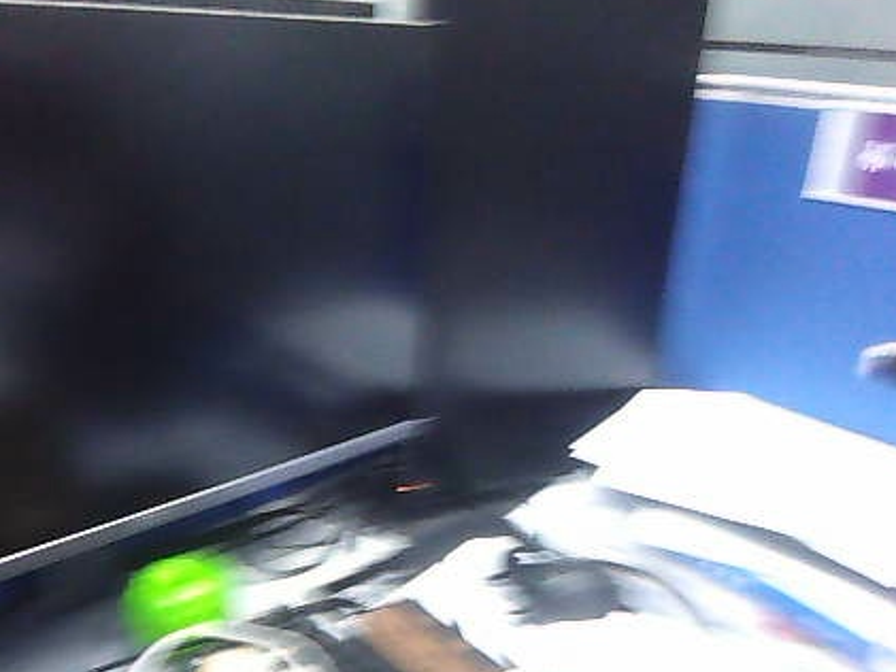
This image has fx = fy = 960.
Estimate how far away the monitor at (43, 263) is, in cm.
61.8
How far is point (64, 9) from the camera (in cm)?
56.9
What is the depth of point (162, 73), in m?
0.627
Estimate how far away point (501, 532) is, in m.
1.015
